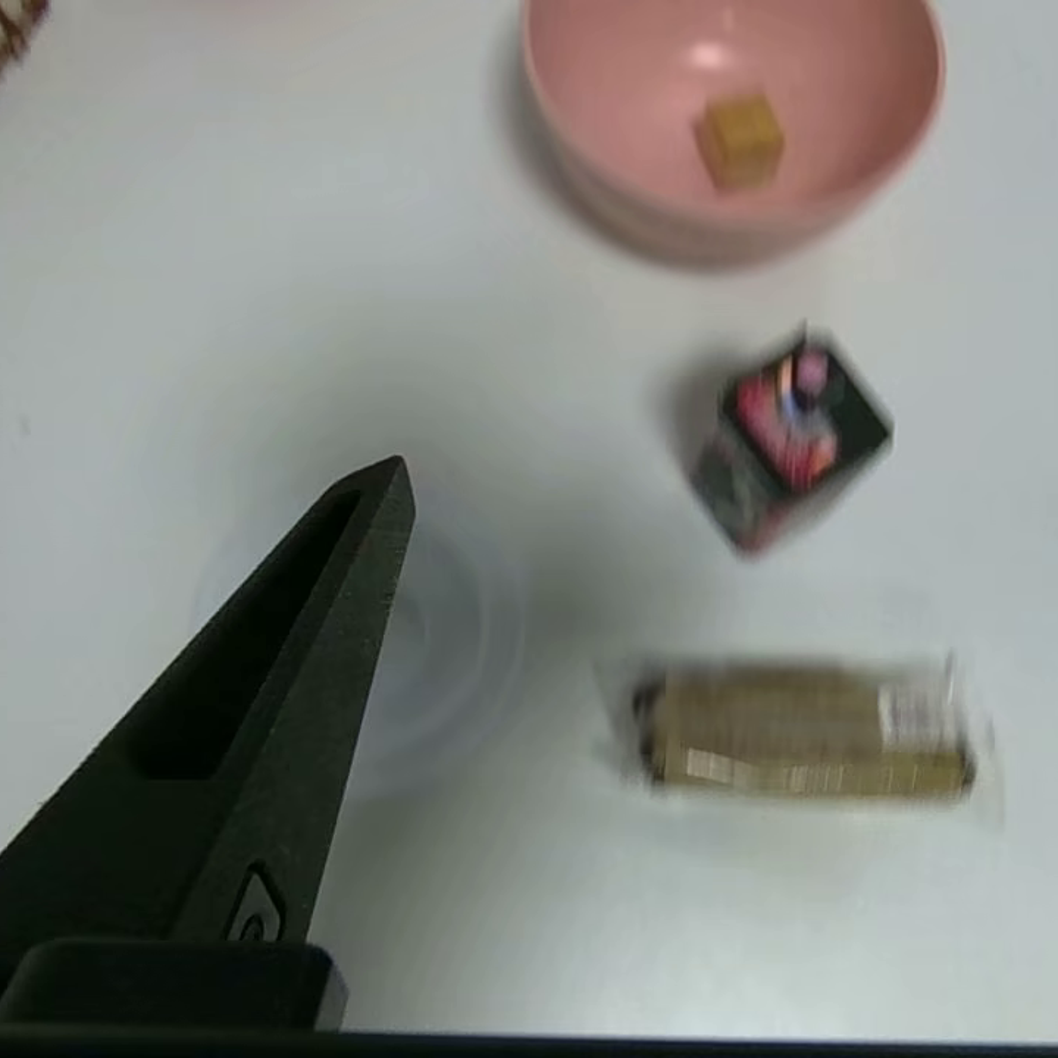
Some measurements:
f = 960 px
[request] To grasp the small tan cube, what opening width is needed?
[A] 1 cm
[B] 3 cm
[C] 2 cm
[reply] B
[request] Find the real distance, not the image one, between the pink bowl located at (629,60) and the small tan cube located at (741,134).
[A] 4 cm
[B] 6 cm
[reply] B
